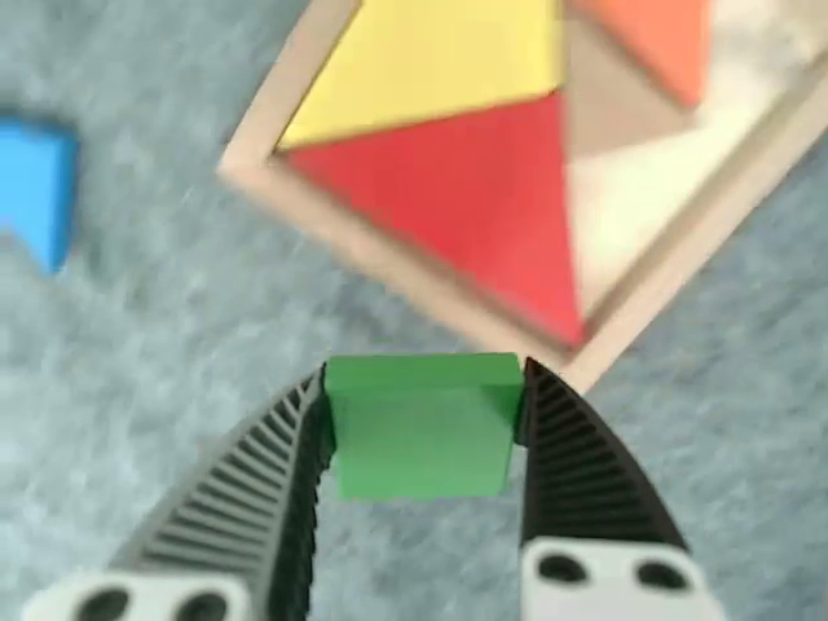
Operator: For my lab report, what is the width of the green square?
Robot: 0.038 metres
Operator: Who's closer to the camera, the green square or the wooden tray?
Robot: the green square
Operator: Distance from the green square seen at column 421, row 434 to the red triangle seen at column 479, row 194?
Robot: 0.066 metres
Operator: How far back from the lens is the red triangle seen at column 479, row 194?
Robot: 0.153 metres
